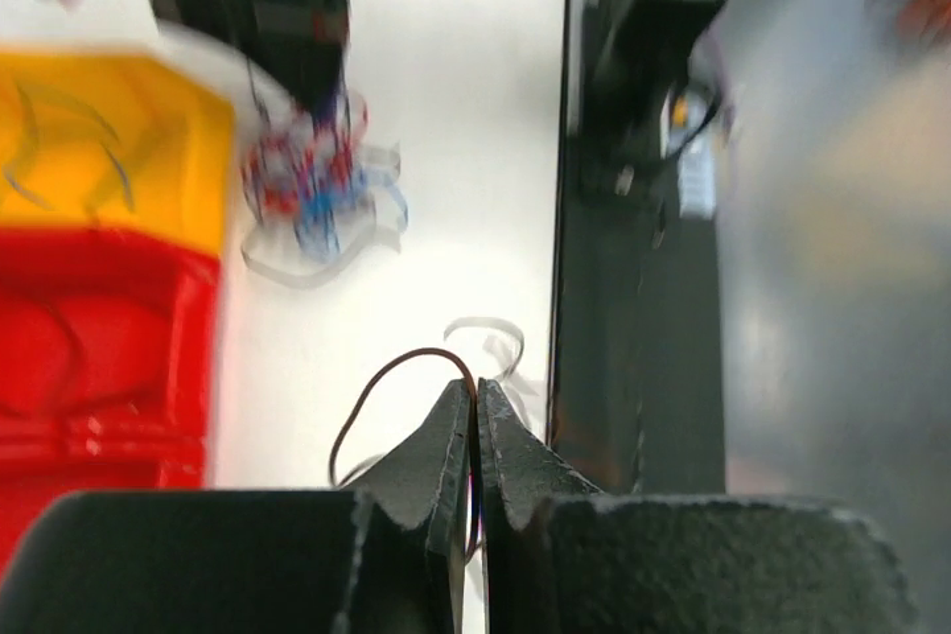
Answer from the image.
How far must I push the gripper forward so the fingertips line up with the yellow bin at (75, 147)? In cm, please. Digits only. 27.6
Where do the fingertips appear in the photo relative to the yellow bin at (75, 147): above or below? below
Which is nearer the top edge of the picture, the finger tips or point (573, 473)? the finger tips
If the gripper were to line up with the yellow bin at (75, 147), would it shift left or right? left
